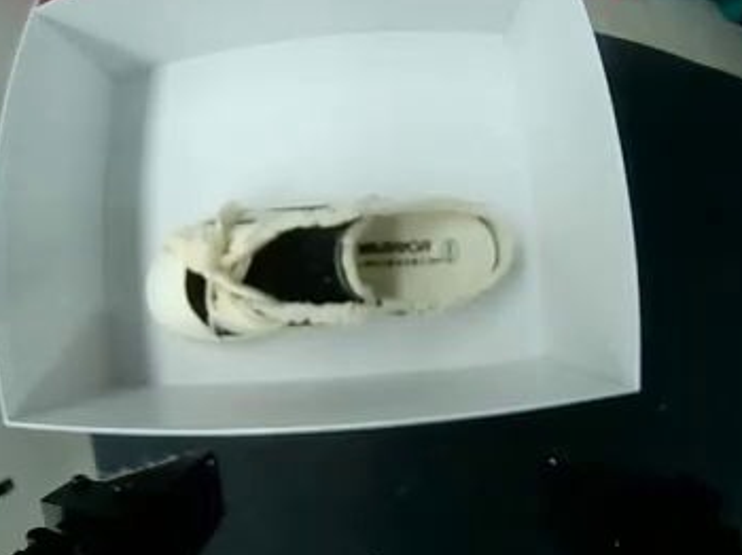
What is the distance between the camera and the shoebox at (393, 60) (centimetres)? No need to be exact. About 34 centimetres.
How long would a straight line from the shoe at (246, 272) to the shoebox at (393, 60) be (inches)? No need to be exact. About 9 inches.
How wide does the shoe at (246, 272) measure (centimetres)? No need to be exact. About 7 centimetres.
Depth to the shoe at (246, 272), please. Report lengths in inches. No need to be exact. About 11 inches.
